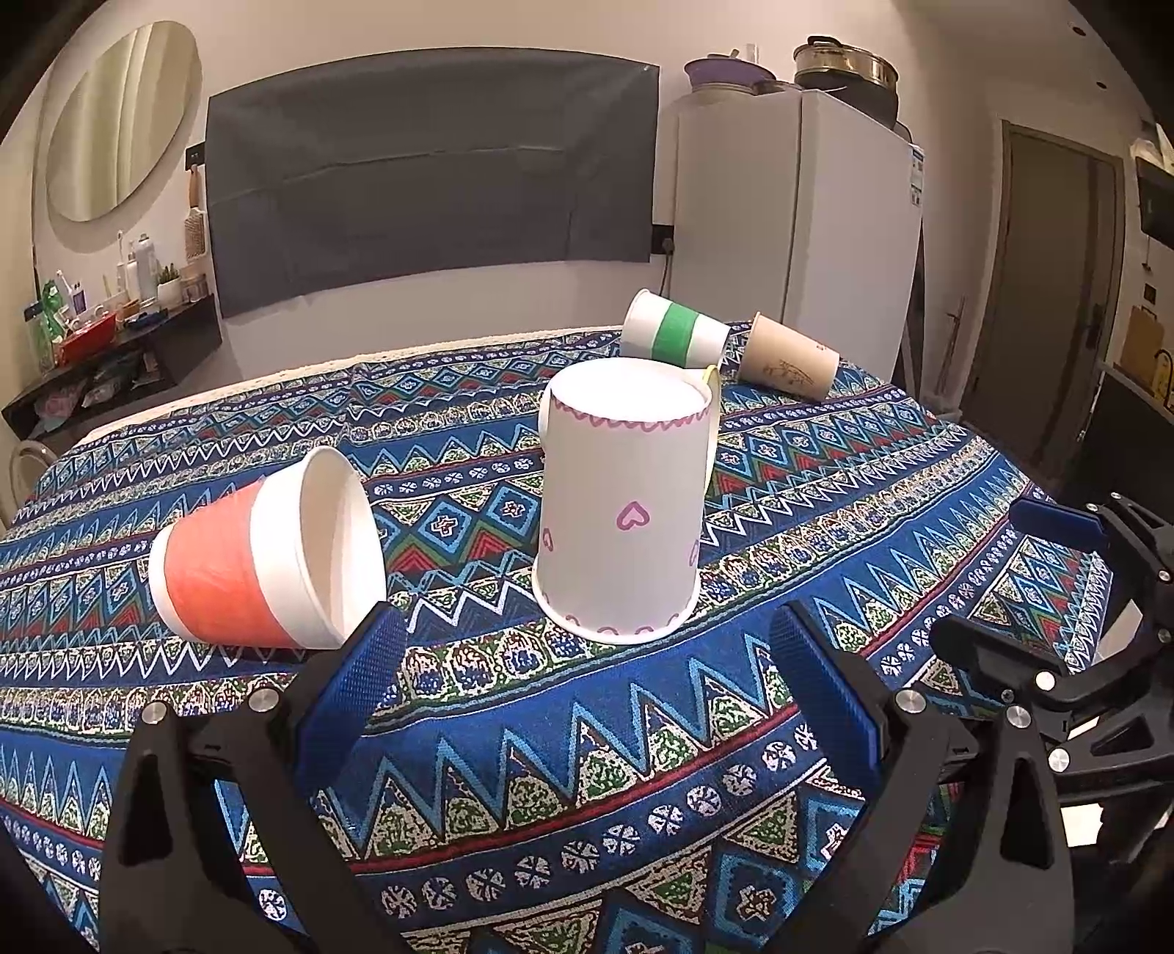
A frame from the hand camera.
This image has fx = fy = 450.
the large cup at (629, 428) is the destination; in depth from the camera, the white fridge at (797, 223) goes closer
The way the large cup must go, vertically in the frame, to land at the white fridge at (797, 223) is up.
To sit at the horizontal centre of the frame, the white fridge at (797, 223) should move left.
